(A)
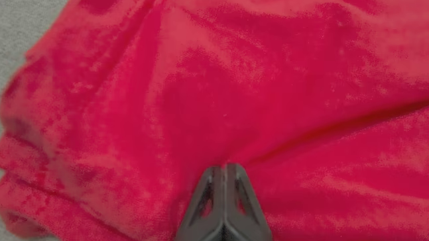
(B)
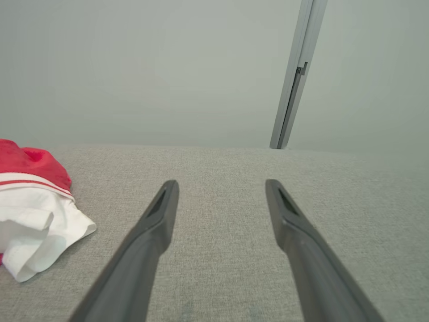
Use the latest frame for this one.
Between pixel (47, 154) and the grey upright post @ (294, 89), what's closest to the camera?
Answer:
pixel (47, 154)
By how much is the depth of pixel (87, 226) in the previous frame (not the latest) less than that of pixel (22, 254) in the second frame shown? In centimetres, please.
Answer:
6.8 centimeters
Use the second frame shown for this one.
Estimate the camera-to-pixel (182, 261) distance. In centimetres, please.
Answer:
18.7 centimeters
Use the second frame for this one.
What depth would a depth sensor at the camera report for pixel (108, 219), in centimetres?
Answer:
22.4 centimeters
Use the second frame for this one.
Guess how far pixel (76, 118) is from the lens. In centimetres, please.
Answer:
60.2 centimeters
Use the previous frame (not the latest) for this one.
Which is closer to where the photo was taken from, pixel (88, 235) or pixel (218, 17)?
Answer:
pixel (88, 235)
